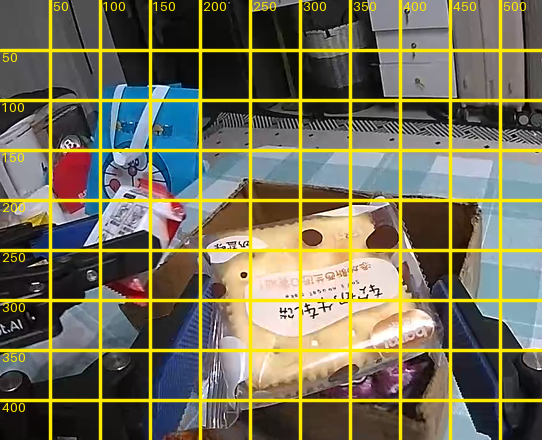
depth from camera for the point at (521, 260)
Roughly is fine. 34 cm
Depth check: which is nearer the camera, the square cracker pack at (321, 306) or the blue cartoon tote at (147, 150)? The square cracker pack
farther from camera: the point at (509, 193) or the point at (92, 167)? The point at (92, 167)
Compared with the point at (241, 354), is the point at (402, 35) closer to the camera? No
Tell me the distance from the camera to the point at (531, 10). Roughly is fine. 137 cm
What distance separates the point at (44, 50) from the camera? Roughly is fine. 308 cm
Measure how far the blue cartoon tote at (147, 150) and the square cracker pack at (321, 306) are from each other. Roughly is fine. 65 cm
